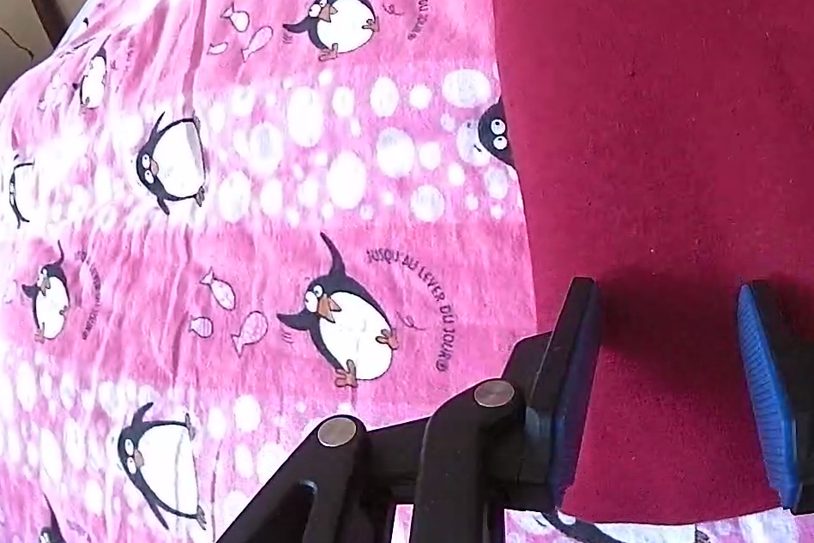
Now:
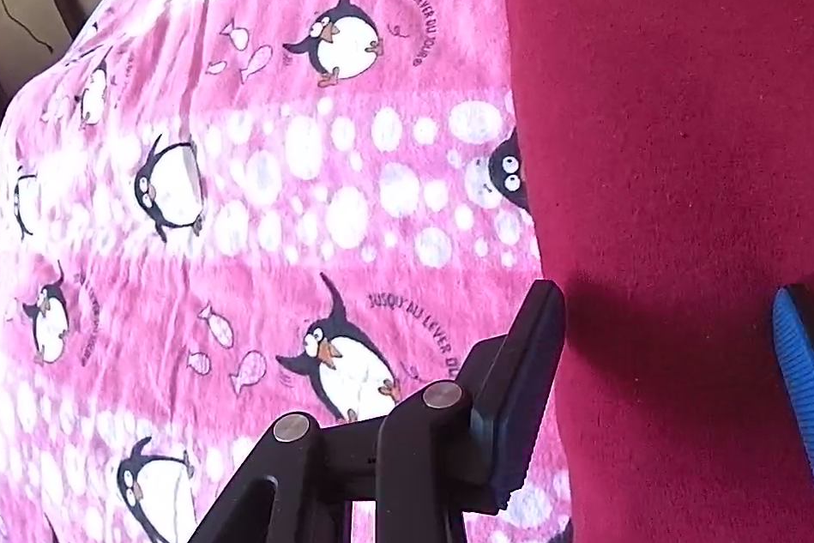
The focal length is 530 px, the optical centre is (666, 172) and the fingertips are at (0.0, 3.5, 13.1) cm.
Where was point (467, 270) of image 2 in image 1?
[459, 223]
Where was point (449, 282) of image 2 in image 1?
[442, 235]
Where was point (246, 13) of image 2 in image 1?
out of view
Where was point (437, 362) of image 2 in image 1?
[432, 310]
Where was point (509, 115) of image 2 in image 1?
[496, 82]
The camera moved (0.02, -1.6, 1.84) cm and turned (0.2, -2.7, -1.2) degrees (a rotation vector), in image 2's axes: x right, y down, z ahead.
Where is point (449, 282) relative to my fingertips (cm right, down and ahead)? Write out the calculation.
Match in image 1: (442, 235)
Lens distortion: too large to triangulate
Depth by eye ≈ 17.2 cm
Right of the camera ≈ -7.6 cm
Down from the camera ≈ 3.9 cm
From the fingertips = (right, down, depth) - fingertips = (-7.6, 3.9, 17.2) - (0.0, 3.5, 13.1) = (-7.6, 0.4, 4.1) cm
Between the fingers? no
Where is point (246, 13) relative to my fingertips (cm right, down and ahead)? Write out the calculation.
Match in image 1: out of view, so can't triangulate
Depth by eye ≈ 18.7 cm
Right of the camera ≈ -20.2 cm
Down from the camera ≈ -7.6 cm
From the fingertips = (right, down, depth) - fingertips = (-20.2, -7.6, 18.7) - (0.0, 3.5, 13.1) = (-20.2, -11.1, 5.6) cm
Between the fingers? no
